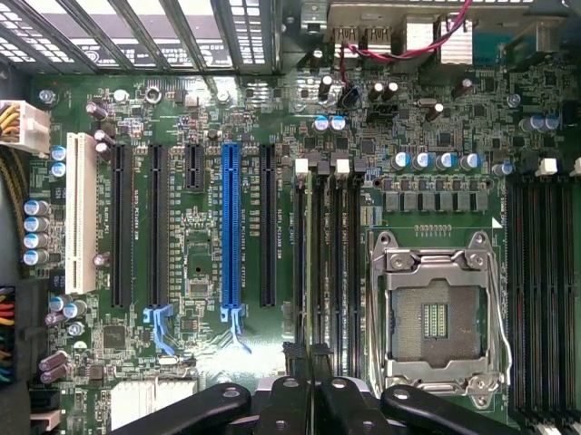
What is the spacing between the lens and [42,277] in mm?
199

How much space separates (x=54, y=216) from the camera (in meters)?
0.200

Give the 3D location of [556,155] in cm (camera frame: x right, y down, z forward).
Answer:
(15.8, -3.9, 20.9)

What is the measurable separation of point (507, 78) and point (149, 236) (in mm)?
231

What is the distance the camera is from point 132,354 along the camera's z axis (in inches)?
7.92

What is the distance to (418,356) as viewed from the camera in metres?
0.203

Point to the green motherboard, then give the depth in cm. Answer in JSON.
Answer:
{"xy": [195, 362], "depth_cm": 20.2}

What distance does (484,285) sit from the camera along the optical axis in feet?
0.664

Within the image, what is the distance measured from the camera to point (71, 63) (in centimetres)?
19.2

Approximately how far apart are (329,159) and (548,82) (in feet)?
0.465

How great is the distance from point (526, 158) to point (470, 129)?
0.035 meters

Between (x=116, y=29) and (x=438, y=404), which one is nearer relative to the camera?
(x=438, y=404)

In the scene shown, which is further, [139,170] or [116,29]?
[139,170]

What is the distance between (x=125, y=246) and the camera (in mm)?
201

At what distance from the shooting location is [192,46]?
177mm

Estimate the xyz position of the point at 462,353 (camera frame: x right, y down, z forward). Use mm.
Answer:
(99, 76, 204)

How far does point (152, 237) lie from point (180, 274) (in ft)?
0.084

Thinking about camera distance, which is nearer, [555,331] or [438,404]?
[438,404]
